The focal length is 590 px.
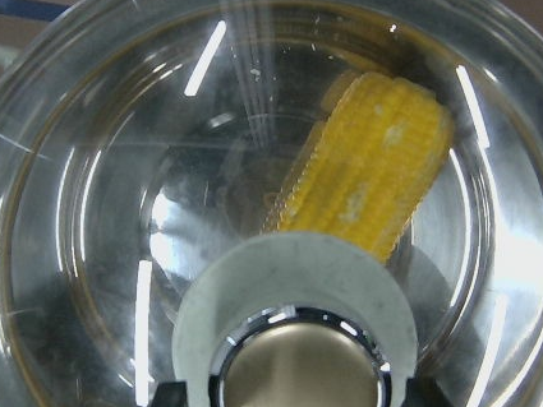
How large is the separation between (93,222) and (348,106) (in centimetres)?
11.9

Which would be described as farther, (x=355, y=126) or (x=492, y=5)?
(x=355, y=126)

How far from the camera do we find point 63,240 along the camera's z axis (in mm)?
240

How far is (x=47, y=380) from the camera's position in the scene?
0.23 metres

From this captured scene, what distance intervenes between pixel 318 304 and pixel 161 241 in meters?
0.15

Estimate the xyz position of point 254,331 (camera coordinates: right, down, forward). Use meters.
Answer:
(-0.004, 0.030, 0.141)

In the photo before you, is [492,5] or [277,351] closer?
[277,351]

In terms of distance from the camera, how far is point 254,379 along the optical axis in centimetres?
14.1

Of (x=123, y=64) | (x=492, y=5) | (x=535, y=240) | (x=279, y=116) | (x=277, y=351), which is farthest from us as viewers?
(x=279, y=116)

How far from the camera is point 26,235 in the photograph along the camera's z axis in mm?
219

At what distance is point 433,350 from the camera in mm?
277

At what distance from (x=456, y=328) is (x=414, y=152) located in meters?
0.09

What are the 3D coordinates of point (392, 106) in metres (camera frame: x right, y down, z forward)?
(0.048, -0.038, 0.232)

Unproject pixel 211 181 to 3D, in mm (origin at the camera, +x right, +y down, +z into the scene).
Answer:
(-29, -10, 281)

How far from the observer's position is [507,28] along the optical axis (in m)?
0.19

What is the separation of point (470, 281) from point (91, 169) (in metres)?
0.17

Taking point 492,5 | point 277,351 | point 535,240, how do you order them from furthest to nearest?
point 535,240 > point 492,5 > point 277,351

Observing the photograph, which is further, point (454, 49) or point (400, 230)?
point (400, 230)

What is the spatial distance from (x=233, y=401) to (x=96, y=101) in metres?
0.12

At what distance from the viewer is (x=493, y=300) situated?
0.830 feet

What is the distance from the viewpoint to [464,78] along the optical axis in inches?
8.32

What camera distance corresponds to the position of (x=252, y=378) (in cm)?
14.1
